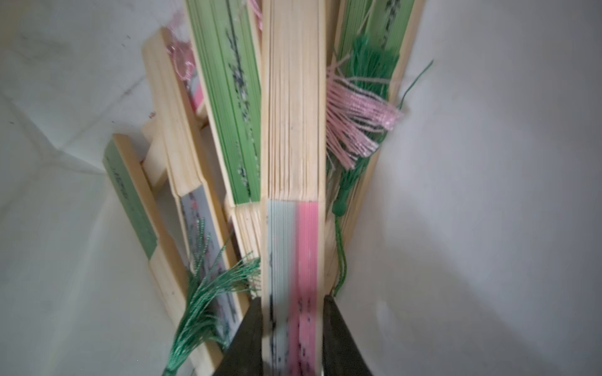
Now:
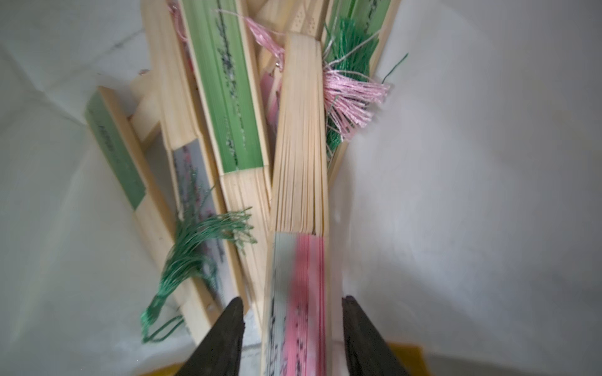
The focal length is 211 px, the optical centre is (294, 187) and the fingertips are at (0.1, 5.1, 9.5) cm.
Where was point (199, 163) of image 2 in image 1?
[205, 211]
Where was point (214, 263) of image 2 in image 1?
[226, 323]
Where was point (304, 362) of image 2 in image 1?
out of view
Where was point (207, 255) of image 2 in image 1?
[219, 314]
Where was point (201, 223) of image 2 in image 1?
[212, 277]
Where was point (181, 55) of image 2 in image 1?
[181, 96]
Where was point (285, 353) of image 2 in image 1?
out of view
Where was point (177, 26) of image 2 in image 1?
[176, 66]
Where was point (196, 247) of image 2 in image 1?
[207, 305]
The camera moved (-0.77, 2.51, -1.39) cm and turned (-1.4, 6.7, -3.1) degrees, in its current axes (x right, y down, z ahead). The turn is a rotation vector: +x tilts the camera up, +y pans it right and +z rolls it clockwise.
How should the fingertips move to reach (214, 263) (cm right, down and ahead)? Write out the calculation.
Match in image 1: (226, 323)
Lens distortion: small
Without the rotation = (226, 323) rotated by (1.4, -6.7, 3.1) degrees = (191, 317)
Parallax in y = 317 - 263 = 54 px
Pixels from centre = 317 - 187 = 130 px
Depth = (focal length * move down - pixels from centre * move ahead) / parallax = (211 * 2.51 - 130 * (-1.39)) / 54 = (529.61 - (-180.7)) / 54 = 710.31 / 54 = 13.2 cm
Right of the camera: about -5.0 cm
Down from the camera: about 4.4 cm
Offset = (right, down, depth) - fingertips = (-5.0, 4.4, 13.2) - (0.1, 5.1, 9.5) = (-5.1, -0.7, 3.7) cm
Between the fingers? no
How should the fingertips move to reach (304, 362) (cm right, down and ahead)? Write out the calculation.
Match in image 1: out of view, so can't triangulate
Estimated depth: about 9.1 cm
Right of the camera: about 0.4 cm
Down from the camera: about 7.1 cm
Offset = (right, down, depth) - fingertips = (0.4, 7.1, 9.1) - (0.1, 5.1, 9.5) = (0.3, 2.0, -0.4) cm
Between the fingers? maybe
